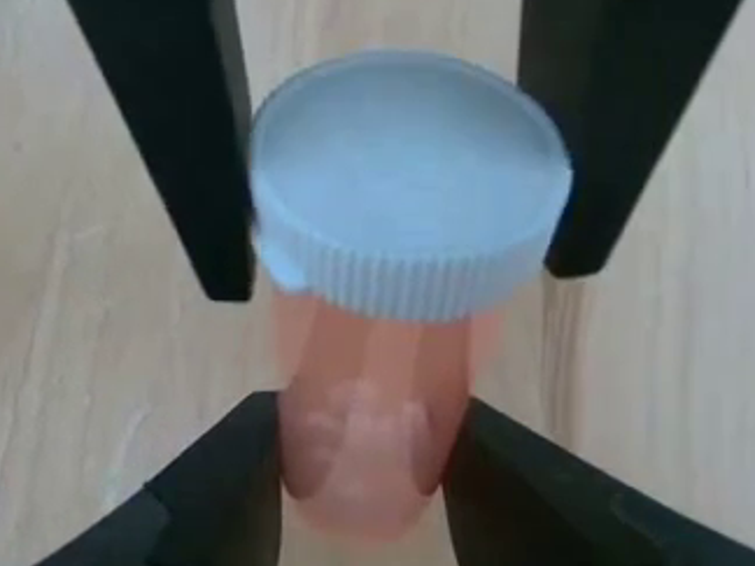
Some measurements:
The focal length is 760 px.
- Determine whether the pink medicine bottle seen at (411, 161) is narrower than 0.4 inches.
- no
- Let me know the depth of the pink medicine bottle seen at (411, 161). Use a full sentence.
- The range from the camera to the pink medicine bottle seen at (411, 161) is 2.3 inches.
